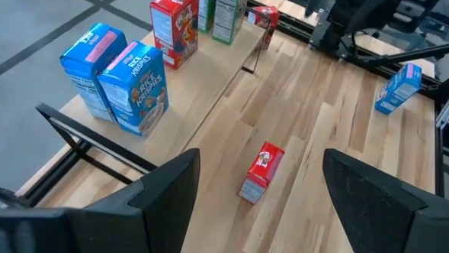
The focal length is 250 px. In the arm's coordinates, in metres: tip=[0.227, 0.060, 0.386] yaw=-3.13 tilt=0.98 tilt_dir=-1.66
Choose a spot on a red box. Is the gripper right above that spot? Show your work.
Red box: at (175, 8)
Spot straight below the gripper: below the image
Offset right in the image: about -0.094 m
Offset up in the image: about 0.295 m
Image right, in the arm's axes = (cos(yaw), sin(yaw)) = (cos(-3.13), sin(-3.13)) = (-1.000, -0.012)
Image up, in the arm's axes = (-sin(yaw), cos(yaw)) = (0.012, -1.000)
Move = offset right * image right + offset up * image up = -0.094 * (-1.000, -0.012) + 0.295 * (0.012, -1.000) = (0.098, -0.294) m
Goal = tip + move = (0.227, 0.060) + (0.098, -0.294) = (0.325, -0.234) m
Length of the move = sqrt(0.098^2 + (-0.294)^2) = 0.310 m
Lined up (within 0.02 m)? 0.310 >= 0.02, so no
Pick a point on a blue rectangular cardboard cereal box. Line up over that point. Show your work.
Blue rectangular cardboard cereal box: at (133, 80)
Spot straight below the gripper: below the image
Offset right in the image: about -0.120 m
Offset up in the image: about 0.152 m
Image right, in the arm's axes = (cos(yaw), sin(yaw)) = (cos(-3.13), sin(-3.13)) = (-1.000, -0.012)
Image up, in the arm's axes = (-sin(yaw), cos(yaw)) = (0.012, -1.000)
Move = offset right * image right + offset up * image up = -0.120 * (-1.000, -0.012) + 0.152 * (0.012, -1.000) = (0.122, -0.151) m
Goal = tip + move = (0.227, 0.060) + (0.122, -0.151) = (0.349, -0.091) m
Length of the move = sqrt(0.122^2 + (-0.151)^2) = 0.194 m
Lined up before moving (within 0.02 m)? 0.194 >= 0.02, so no
